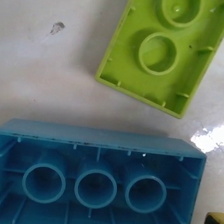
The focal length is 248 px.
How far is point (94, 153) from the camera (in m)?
0.085
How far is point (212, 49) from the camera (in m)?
0.077
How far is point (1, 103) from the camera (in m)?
0.091
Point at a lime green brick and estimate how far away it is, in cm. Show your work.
Pixel: (173, 43)
Opposite edges: (125, 8), (217, 50)
Size in pixels = sqrt((217 - 125)**2 + (50 - 8)**2) = 101 px
Physical size ~ 3.2 cm
Distance from the camera = focal length * physical size / size in pixels = 248 * 3.2 / 101 = 7.9 cm
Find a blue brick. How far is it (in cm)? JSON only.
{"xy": [95, 181], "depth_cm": 8.5}
